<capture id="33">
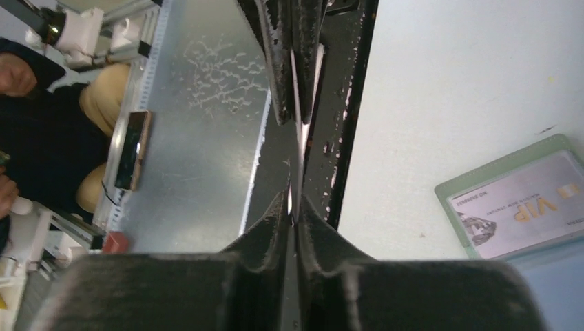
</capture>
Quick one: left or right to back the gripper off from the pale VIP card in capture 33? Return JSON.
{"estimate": "left"}
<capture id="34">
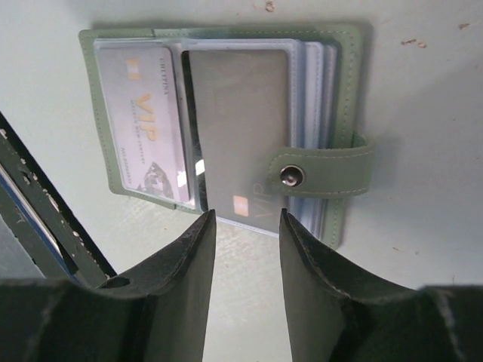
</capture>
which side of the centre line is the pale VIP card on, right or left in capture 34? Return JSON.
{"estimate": "left"}
